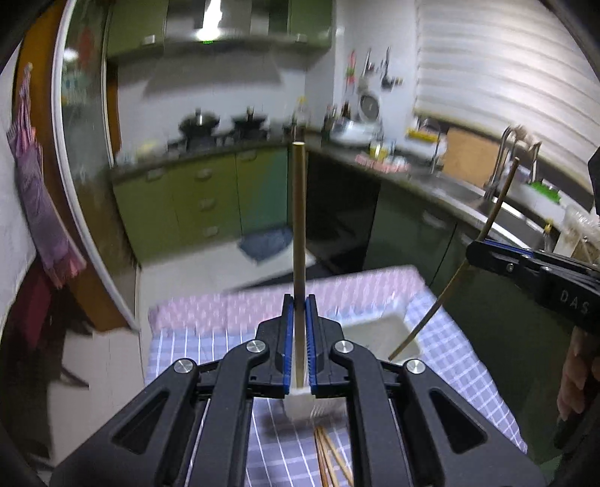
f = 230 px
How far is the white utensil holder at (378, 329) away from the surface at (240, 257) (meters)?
1.6 m
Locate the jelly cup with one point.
no jelly cup in this image
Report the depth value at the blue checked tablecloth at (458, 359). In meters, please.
0.3 m
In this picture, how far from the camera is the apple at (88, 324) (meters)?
no apple visible
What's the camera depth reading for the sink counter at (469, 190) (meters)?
0.9 m
